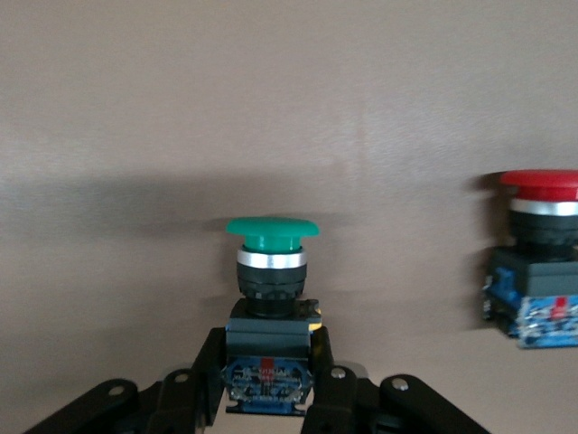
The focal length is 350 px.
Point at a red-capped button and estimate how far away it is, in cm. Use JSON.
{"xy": [546, 185], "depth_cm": 14.5}
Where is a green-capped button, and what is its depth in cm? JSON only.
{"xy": [269, 235], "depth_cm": 13.9}
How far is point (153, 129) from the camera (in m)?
0.159
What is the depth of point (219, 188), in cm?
16.4
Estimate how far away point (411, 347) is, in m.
0.178
